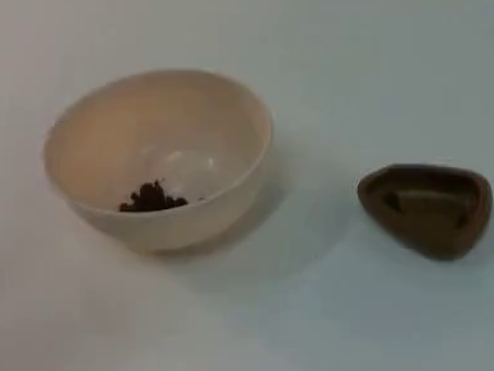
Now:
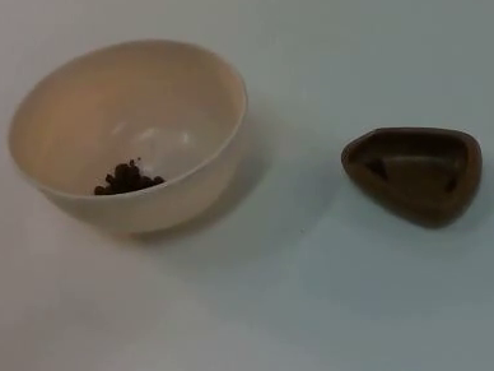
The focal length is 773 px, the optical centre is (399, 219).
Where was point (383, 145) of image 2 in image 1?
[398, 180]
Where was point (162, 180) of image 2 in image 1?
[185, 201]
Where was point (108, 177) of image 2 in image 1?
[133, 195]
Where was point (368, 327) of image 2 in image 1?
[375, 352]
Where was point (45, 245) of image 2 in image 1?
[69, 256]
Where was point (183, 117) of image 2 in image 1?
[209, 143]
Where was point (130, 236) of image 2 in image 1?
[151, 252]
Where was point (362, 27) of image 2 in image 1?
[383, 66]
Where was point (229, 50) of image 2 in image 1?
[255, 81]
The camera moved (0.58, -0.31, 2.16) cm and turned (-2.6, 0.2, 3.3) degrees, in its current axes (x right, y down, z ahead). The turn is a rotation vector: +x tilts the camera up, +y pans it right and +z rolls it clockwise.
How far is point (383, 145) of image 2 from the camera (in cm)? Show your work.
In image 1: (398, 180)
Lens distortion: small
Without the rotation = (398, 180) rotated by (2.6, -0.2, -3.3) degrees = (392, 145)
Parallax in x = 392 − 383 = 9 px, too small to triangulate
Depth by eye ≈ 53.0 cm
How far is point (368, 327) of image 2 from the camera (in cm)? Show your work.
In image 1: (375, 352)
Lens distortion: small
Without the rotation = (375, 352) rotated by (2.6, -0.2, -3.3) degrees = (379, 317)
Parallax in x = 379 − 368 = 11 px
Pixels from centre = 379 − 399 = -20 px
Depth = (focal length × move right − pixels from centre × move ahead) / parallax = (773 × 0.58 − (-20) × 2.16) / 11 = (448.34 − (-43.2)) / 11 = 491.54 / 11 = 44.7 cm
